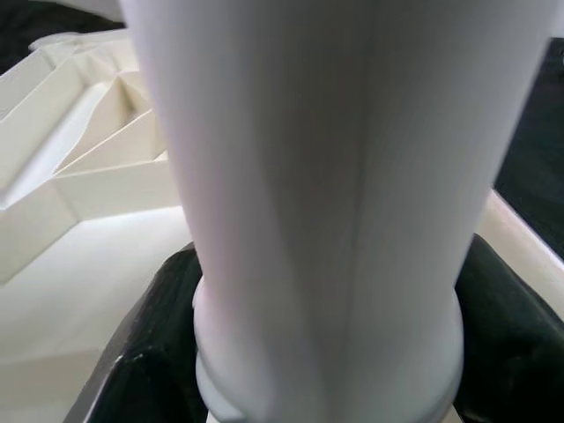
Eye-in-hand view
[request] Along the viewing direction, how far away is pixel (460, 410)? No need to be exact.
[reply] ~6 cm
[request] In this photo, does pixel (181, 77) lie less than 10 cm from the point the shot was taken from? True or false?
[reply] True
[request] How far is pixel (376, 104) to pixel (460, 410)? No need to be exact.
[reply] ~5 cm
